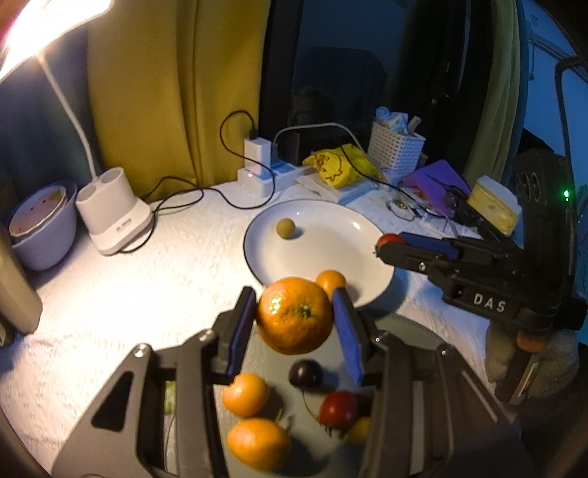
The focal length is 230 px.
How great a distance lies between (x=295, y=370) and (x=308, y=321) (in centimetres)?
7.9

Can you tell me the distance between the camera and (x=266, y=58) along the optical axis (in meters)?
0.319

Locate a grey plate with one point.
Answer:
(415, 331)

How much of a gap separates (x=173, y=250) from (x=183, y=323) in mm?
106

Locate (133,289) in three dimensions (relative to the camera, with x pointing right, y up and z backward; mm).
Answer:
(-180, -59, -205)

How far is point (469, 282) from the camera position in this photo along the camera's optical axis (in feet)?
0.302

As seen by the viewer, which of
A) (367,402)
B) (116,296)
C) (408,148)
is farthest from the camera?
(408,148)

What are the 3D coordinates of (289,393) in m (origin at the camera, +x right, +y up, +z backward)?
(-0.002, -0.129, -0.153)

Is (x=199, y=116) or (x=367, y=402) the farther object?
(x=199, y=116)

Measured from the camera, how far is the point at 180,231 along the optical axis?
286 mm

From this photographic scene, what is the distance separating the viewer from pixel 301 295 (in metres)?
0.109

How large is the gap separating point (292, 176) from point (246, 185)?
0.274 feet

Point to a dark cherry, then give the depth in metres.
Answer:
[305, 373], 0.150 metres

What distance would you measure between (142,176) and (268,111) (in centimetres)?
26.9

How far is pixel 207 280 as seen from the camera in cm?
23.3

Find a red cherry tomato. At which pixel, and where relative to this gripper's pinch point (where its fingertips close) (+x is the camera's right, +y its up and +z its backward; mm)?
(338, 407), offset (34, -89, 4)

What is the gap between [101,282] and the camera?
198mm

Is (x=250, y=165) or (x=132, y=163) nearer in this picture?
(x=132, y=163)

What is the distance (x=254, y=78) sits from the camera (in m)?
0.267

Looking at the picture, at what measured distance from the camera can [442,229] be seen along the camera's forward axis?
330 mm
